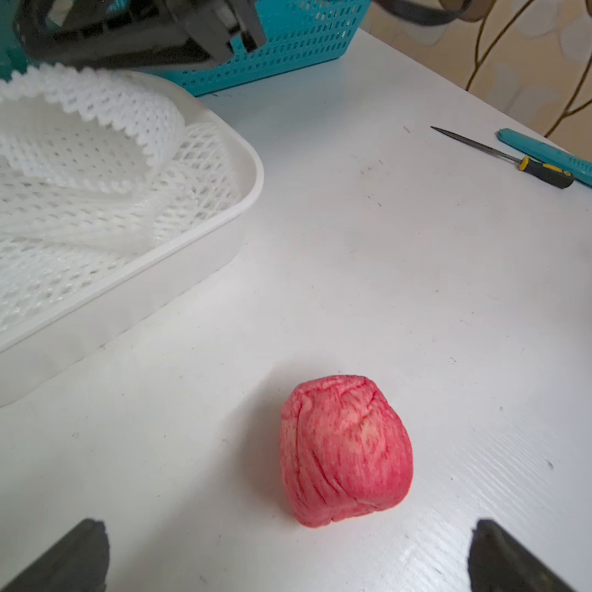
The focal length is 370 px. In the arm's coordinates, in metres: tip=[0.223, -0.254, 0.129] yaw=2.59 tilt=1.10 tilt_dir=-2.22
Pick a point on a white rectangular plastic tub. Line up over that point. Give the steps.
White rectangular plastic tub: pixel (129, 320)
Going straight down, the gripper lands at: (246, 574)
Offset right in the image ≈ -0.085 m
Offset up in the image ≈ 0.129 m
Image right, in the arm's axes = (cos(yaw), sin(yaw)) = (cos(2.59), sin(2.59)) = (-0.852, 0.524)
Image up, in the arm's axes = (-sin(yaw), cos(yaw)) = (-0.524, -0.852)
Move = offset right × image right + offset up × image up = -0.085 × (-0.852, 0.524) + 0.129 × (-0.524, -0.852) = (0.005, -0.154) m
New position = tip + move = (0.223, -0.254) + (0.005, -0.154) = (0.228, -0.408) m
Distance to move = √(0.005² + (-0.154)²) = 0.154 m
Lined up to begin with (within 0.02 m)? 0.154 ≥ 0.02, so no
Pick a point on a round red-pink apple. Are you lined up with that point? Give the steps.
Round red-pink apple: pixel (347, 450)
Going straight down, the gripper lands at: (246, 574)
Offset right in the image ≈ 0.036 m
Offset up in the image ≈ 0.040 m
Image right, in the arm's axes = (cos(yaw), sin(yaw)) = (cos(2.59), sin(2.59)) = (-0.852, 0.524)
Image up, in the arm's axes = (-sin(yaw), cos(yaw)) = (-0.524, -0.852)
Move = offset right × image right + offset up × image up = 0.036 × (-0.852, 0.524) + 0.040 × (-0.524, -0.852) = (-0.052, -0.015) m
New position = tip + move = (0.223, -0.254) + (-0.052, -0.015) = (0.171, -0.269) m
Distance to move = √((-0.052)² + (-0.015)²) = 0.054 m
Lined up (within 0.02 m)? 0.054 ≥ 0.02, so no
